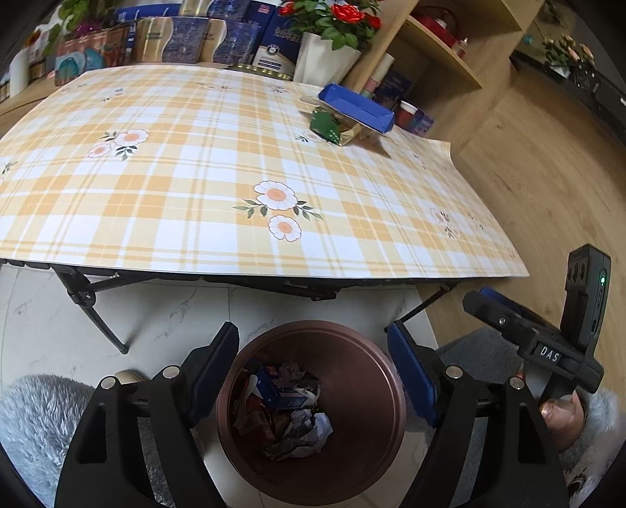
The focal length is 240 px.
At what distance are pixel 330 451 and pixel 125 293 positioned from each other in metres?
0.626

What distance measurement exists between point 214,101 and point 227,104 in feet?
0.070

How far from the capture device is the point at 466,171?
76.2cm

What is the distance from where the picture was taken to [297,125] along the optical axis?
31.9 cm

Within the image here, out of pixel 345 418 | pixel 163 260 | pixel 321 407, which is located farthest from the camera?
pixel 321 407

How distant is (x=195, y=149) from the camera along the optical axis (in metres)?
0.198

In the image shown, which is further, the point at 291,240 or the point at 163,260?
the point at 291,240

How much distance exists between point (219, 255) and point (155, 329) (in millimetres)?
522

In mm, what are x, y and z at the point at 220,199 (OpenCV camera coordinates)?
(-70, -47, 174)

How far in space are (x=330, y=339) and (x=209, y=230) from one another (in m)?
0.253

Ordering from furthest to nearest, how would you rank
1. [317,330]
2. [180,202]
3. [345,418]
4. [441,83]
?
1. [441,83]
2. [345,418]
3. [317,330]
4. [180,202]

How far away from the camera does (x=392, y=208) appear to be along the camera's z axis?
28.0 centimetres

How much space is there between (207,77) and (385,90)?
76.2cm

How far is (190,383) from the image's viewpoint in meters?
0.066

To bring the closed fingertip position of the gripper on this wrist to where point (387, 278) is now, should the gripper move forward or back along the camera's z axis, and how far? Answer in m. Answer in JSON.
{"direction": "forward", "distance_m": 0.071}

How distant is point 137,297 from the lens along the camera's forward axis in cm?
52.2

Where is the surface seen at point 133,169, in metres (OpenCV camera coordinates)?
(-0.151, -0.077, 0.153)

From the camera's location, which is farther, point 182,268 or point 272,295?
point 272,295

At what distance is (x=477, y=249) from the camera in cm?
34.8

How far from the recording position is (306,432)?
0.350 meters

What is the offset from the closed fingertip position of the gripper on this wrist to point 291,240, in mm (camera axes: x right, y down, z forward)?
(-14, -49, 49)

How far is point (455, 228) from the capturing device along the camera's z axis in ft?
1.141

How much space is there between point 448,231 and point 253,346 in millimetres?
321

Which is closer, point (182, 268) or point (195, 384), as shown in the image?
point (195, 384)

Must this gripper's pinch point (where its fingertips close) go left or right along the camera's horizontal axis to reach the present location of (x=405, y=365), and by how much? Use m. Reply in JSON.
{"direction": "right", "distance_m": 0.039}

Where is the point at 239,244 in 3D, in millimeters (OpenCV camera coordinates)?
(-48, -10, 158)

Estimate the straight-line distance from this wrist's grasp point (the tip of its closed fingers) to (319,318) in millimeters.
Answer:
619
